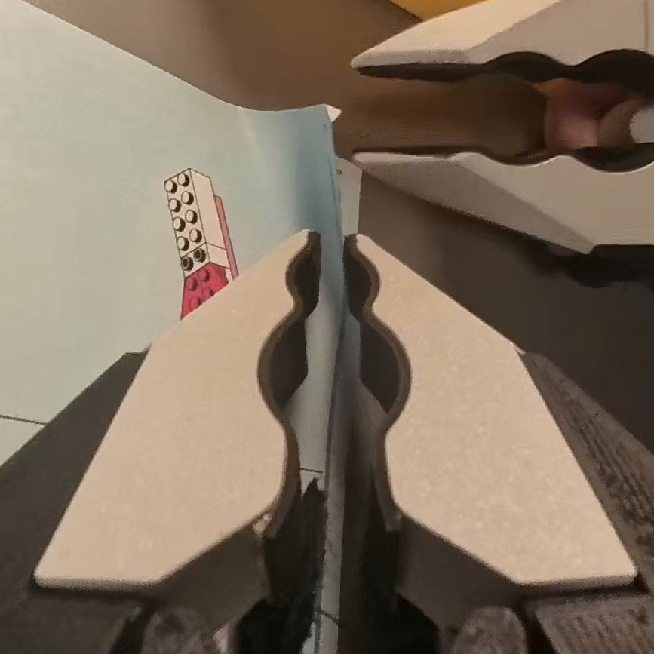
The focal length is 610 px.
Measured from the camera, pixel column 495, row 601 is seven centimetres away.
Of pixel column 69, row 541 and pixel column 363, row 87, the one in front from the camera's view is pixel column 69, row 541.
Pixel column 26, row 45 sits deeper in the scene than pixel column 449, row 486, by six centimetres.
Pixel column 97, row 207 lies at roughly fourteen centimetres from the camera.
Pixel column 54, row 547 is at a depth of seven centimetres.
